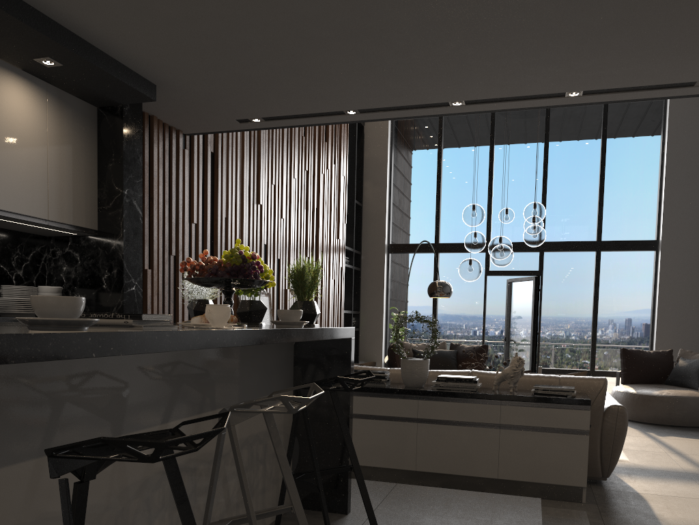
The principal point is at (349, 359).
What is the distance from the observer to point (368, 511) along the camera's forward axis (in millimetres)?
2605

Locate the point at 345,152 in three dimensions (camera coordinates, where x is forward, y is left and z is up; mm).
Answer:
(8756, 65, 3031)

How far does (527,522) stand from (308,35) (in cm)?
268

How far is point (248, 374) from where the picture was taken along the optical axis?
8.14 feet

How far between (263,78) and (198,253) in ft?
5.81

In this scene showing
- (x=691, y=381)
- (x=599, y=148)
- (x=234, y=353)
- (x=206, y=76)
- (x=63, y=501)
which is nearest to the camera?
(x=63, y=501)

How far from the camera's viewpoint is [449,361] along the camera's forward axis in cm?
848

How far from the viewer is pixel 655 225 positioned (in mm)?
9281

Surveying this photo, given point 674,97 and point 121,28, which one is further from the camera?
point 674,97

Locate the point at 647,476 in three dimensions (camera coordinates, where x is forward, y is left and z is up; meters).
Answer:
(4.76, -2.38, -0.93)

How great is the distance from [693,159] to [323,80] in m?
7.48

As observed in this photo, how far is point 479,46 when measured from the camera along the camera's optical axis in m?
3.16

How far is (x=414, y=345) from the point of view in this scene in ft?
29.0

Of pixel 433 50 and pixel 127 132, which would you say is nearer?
pixel 433 50

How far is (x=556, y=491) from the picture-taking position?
159 inches

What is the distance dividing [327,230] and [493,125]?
375cm

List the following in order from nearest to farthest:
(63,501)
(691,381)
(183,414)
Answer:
(63,501)
(183,414)
(691,381)

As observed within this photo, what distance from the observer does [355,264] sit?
1040cm

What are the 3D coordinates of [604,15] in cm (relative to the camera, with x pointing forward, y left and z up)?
(282, -120, 162)

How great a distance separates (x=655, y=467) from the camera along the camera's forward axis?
507 cm

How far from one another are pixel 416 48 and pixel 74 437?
2.72 m

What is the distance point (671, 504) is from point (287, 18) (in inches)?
149

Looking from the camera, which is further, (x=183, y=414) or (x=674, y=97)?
(x=674, y=97)
